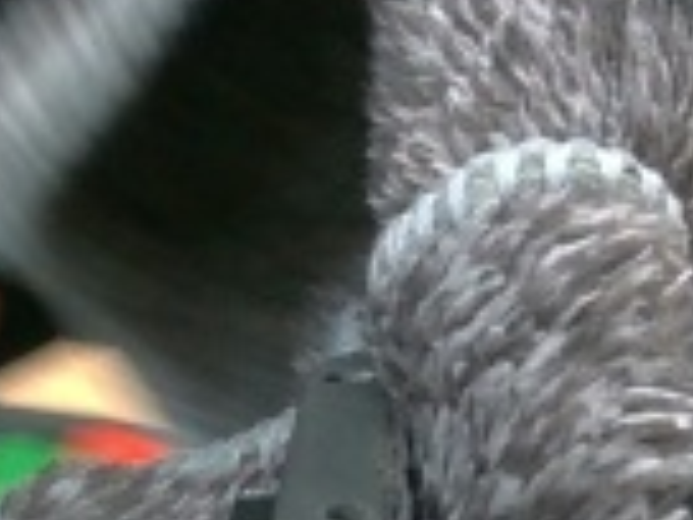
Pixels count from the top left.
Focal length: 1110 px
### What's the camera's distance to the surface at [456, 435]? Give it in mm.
80 mm

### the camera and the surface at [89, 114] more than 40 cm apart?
No

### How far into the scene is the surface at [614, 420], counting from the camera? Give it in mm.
77 mm

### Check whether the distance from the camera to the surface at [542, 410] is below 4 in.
Yes

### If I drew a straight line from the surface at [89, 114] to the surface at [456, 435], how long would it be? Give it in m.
0.095 m

